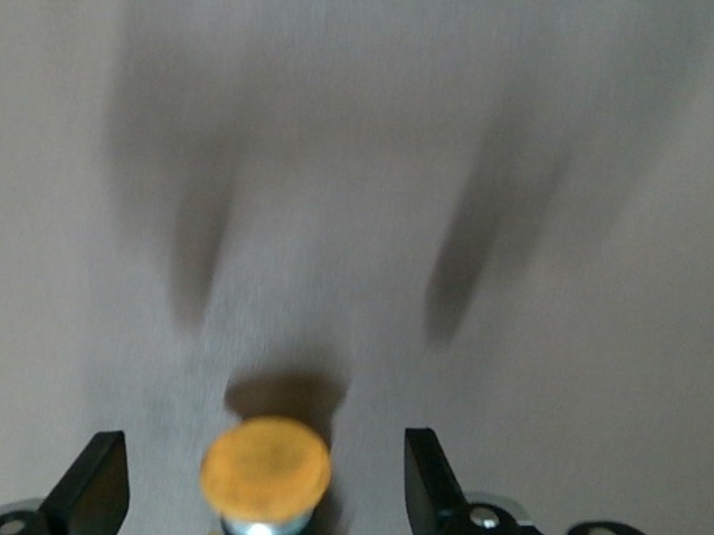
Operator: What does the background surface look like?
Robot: Plain, smooth and grey
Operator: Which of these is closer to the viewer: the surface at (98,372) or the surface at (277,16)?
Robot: the surface at (277,16)
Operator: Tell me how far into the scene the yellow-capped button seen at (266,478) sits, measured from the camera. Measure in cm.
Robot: approx. 17.3 centimeters
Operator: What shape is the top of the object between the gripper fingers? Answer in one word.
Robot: Round
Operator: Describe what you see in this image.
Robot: A small object with a yellow-orange top and a shiny, pale lower part is near the bottom of the view, between two black gripper fingers. Behind it is a plain grey surface. Several soft, dark shadows fall across that surface.
